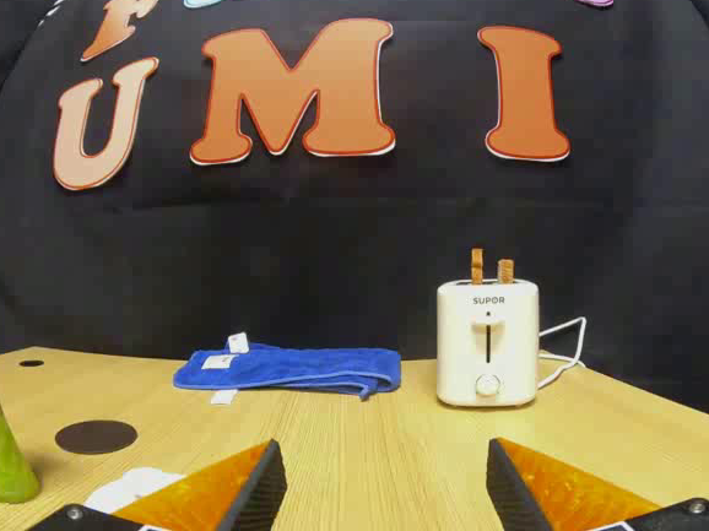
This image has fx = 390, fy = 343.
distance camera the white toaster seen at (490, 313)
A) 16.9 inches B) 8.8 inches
A)
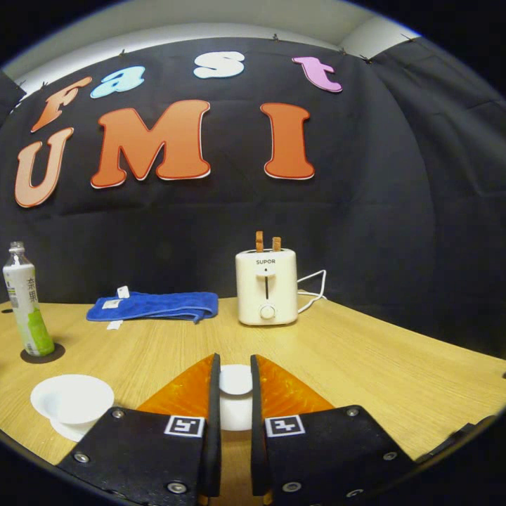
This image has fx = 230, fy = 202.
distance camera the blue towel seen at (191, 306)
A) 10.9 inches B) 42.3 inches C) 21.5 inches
C)
